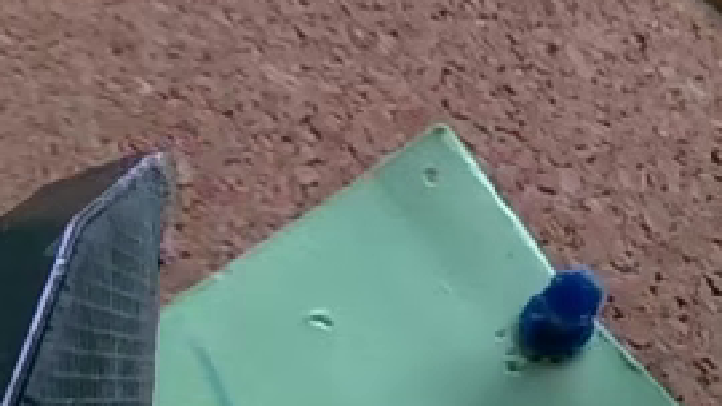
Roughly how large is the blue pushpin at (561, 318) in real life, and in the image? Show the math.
Physical span ≈ 1.1 cm
Endpoints: (523, 357), (597, 283)
Span in the image = √((597 − 523)² + (357 − 283)²) = 105 px
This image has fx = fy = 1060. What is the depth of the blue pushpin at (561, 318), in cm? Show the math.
Depth = focal length × physical span ÷ span in the image = 1060 × 1.1 ÷ 105 = 11.1 cm
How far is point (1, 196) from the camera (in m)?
0.120
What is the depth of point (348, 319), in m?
0.112
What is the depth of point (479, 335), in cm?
11.1
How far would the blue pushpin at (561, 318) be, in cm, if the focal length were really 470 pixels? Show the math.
Depth = focal length × physical span ÷ span in the image = 470 × 1.1 ÷ 105 = 4.9 cm
